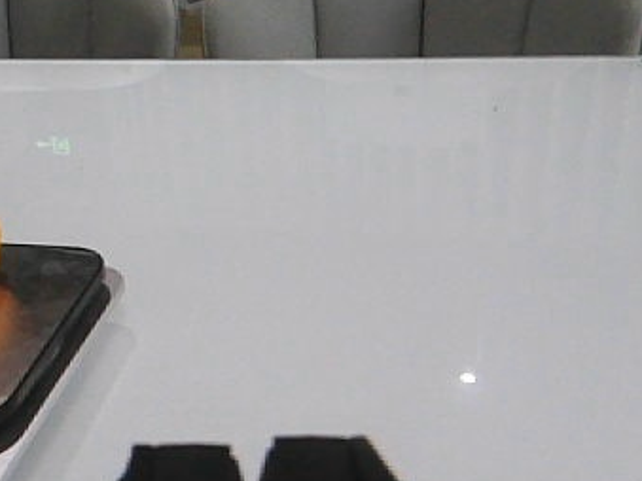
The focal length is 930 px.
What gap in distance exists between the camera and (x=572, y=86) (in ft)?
2.551

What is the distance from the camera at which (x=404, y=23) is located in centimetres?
114.2

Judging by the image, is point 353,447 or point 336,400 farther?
point 336,400

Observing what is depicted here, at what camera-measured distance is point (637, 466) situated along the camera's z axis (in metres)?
0.378

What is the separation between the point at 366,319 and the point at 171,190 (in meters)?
0.205

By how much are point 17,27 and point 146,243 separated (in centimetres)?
76.3

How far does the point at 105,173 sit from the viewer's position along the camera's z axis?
65.2 cm

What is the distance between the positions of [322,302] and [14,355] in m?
0.169

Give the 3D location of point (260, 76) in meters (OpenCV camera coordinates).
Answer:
(-0.055, -0.147, 0.839)

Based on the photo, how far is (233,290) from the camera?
50.2 centimetres

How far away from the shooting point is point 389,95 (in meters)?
0.778

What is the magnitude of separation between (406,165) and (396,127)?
74 millimetres

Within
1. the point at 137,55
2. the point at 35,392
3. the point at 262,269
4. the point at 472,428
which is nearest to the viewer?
the point at 35,392

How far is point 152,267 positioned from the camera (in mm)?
525

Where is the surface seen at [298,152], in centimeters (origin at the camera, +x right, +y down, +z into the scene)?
(-1.7, -6.4, 67.6)

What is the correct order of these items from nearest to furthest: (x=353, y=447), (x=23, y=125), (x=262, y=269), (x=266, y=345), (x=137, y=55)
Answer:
(x=353, y=447), (x=266, y=345), (x=262, y=269), (x=23, y=125), (x=137, y=55)

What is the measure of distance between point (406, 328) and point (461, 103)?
0.331 m

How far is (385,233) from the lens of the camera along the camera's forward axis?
557 millimetres

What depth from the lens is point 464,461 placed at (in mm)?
380

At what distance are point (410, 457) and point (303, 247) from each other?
18.9 cm

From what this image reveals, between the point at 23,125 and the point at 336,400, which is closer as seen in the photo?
the point at 336,400

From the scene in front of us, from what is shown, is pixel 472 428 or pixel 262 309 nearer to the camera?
pixel 472 428

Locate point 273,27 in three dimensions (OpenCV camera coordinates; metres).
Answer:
(-0.056, -0.251, 1.104)
